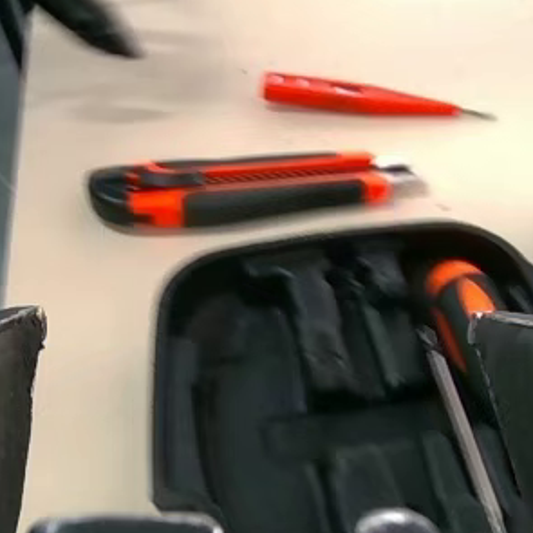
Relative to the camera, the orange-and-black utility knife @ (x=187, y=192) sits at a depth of 0.321 metres.
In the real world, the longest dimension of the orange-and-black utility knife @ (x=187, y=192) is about 0.151 metres.
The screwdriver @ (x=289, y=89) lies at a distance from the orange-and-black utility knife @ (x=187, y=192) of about 0.101 metres.
